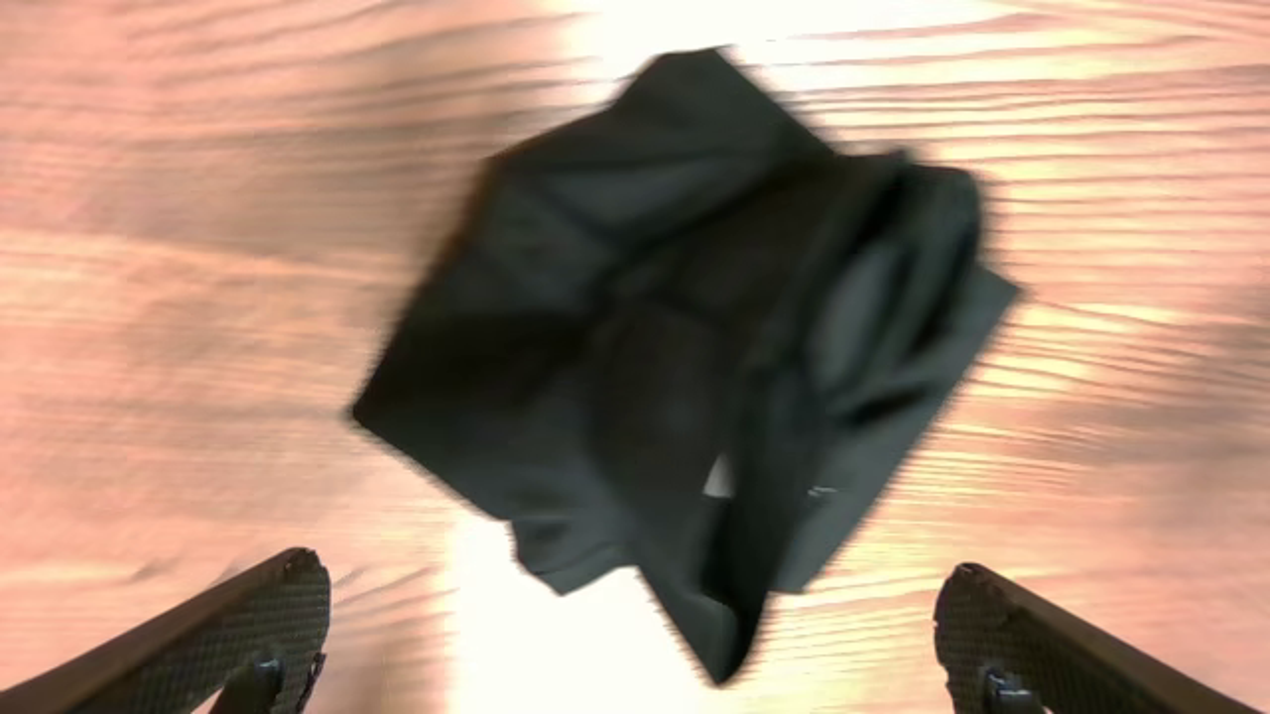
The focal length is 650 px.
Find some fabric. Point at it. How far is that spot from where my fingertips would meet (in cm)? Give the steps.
Where the fingertips would meet: at (630, 586), depth ≈ 9.5 cm
Fabric: at (576, 389), depth ≈ 27.6 cm
Forward = object depth − fingertip depth = 27.6 − 9.5 = 18.1 cm
Right of the fingertips ≈ -2.5 cm
Down from the fingertips ≈ -2.1 cm
Distance = √(forward² + right² + down²) = √(18.1² + (-2.5)² + (-2.1)²) = 18.4 cm
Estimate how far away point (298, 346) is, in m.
0.281
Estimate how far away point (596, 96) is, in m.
0.255
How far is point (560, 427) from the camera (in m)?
0.275
